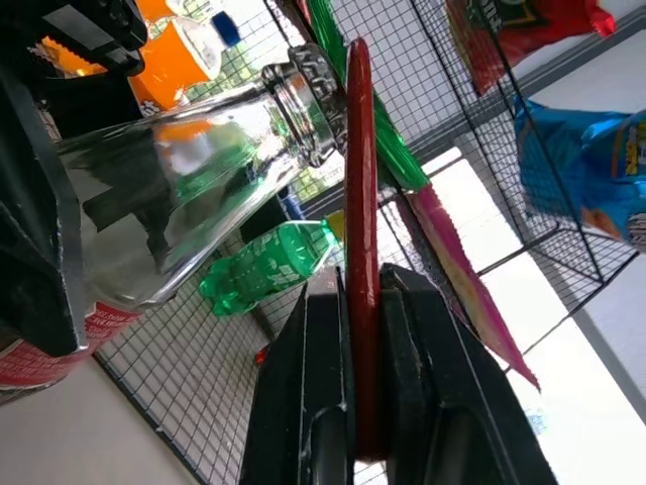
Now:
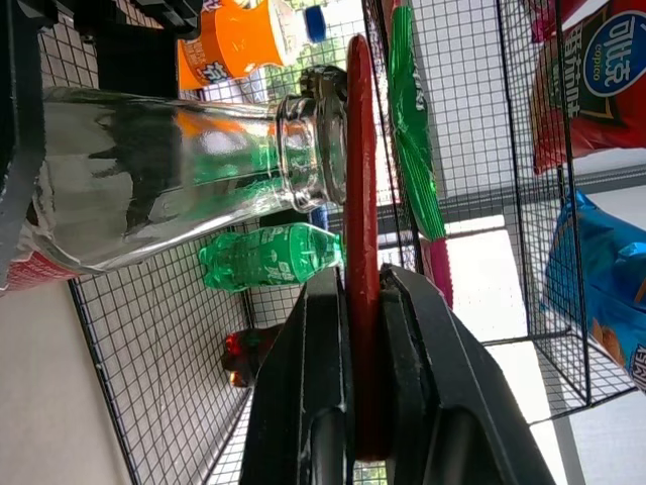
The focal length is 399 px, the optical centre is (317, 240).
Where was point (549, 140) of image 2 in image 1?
[483, 61]
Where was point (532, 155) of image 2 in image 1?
[470, 80]
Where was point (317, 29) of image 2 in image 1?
[230, 33]
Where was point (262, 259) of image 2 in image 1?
[263, 270]
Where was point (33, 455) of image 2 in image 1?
out of view
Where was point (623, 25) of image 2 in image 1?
out of view
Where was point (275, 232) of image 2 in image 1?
[264, 241]
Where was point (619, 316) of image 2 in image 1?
[602, 196]
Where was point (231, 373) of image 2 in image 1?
hidden
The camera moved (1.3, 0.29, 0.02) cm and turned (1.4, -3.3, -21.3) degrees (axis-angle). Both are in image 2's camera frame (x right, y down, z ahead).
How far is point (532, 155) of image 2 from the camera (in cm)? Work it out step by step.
In image 1: (470, 80)
Lens distortion: small
Corrected for the turn = (470, 80) rotated by (-1.4, 3.3, 21.3) degrees = (543, 159)
Disparity in x = 543 − 532 = 11 px
Pixels from centre = 543 − 317 = 226 px
Depth = (focal length × move right − pixels from centre × move ahead) ÷ disparity = (399 × 1.3 − 226 × 0.02) ÷ 11 = (518.7 − 4.52) ÷ 11 = 514.18 ÷ 11 = 46.7 cm
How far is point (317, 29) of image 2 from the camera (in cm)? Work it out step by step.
In image 1: (230, 33)
Lens distortion: small
Corrected for the turn = (230, 33) rotated by (-1.4, 3.3, 21.3) degrees = (332, 33)
Disparity in x = 332 − 317 = 15 px
Pixels from centre = 332 − 317 = 15 px
Depth = (focal length × move right − pixels from centre × move ahead) ÷ disparity = (399 × 1.3 − 15 × 0.02) ÷ 15 = (518.7 − 0.3) ÷ 15 = 518.4 ÷ 15 = 34.6 cm
